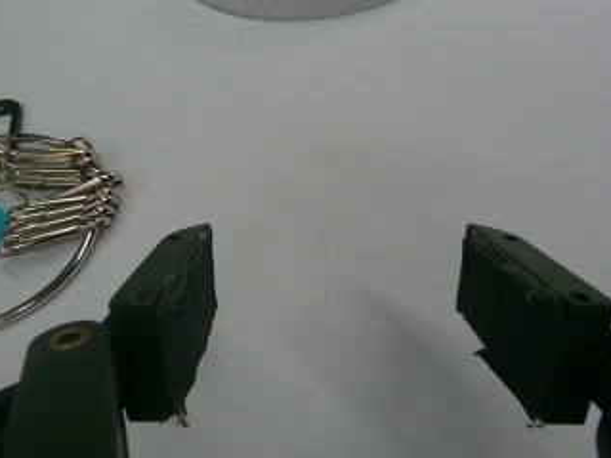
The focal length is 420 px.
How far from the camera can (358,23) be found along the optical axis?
0.213 metres

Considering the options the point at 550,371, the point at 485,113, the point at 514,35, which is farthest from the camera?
the point at 514,35

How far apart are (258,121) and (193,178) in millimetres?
39

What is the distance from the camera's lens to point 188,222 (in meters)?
0.155

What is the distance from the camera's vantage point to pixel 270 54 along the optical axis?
0.205m

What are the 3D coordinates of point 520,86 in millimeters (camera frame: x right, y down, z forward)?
(94, -62, 181)

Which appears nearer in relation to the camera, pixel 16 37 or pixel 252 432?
pixel 252 432

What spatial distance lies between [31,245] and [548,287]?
0.158 m

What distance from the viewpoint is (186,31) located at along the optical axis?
221 millimetres

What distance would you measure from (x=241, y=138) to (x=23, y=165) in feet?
0.287

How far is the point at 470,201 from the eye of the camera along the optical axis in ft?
0.498

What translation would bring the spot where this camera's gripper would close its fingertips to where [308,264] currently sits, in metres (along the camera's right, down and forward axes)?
(-0.007, 0.006, 0.030)

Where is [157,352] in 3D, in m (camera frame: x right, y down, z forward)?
(-0.022, 0.018, 0.062)

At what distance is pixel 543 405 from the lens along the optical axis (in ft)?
0.228

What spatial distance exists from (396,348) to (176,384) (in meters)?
0.077

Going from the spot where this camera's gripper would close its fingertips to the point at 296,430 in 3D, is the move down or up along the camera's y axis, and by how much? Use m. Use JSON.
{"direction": "down", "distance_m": 0.050}

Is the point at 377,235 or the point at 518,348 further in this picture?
the point at 377,235

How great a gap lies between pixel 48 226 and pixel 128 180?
34 millimetres

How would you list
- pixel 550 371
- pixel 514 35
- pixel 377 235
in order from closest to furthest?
pixel 550 371
pixel 377 235
pixel 514 35

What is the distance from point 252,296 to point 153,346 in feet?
0.251

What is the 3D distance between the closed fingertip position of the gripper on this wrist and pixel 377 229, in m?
0.040

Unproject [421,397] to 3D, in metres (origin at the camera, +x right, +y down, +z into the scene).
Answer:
(0.033, 0.048, 0.118)

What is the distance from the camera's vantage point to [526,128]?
16.9cm

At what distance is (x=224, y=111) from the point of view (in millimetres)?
185

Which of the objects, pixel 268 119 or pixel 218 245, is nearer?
pixel 218 245

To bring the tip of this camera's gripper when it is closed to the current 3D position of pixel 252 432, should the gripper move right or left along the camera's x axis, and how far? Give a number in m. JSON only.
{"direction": "left", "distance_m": 0.022}

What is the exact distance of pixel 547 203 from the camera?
0.149 metres
